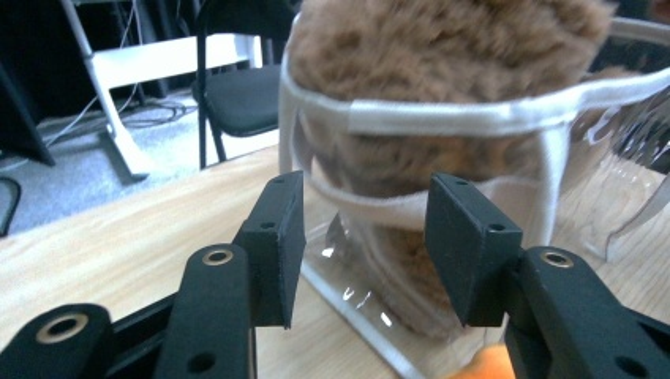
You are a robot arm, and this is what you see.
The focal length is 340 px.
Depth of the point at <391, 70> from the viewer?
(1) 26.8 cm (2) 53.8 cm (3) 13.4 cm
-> (3) 13.4 cm
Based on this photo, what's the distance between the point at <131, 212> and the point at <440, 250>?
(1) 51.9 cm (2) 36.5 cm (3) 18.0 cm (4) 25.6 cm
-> (2) 36.5 cm
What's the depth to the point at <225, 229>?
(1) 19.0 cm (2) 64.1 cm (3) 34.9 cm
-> (3) 34.9 cm
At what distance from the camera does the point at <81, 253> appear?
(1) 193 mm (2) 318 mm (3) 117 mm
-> (2) 318 mm
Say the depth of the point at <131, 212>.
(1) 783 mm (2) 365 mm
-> (2) 365 mm
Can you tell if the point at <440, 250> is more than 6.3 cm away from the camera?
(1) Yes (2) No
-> (1) Yes
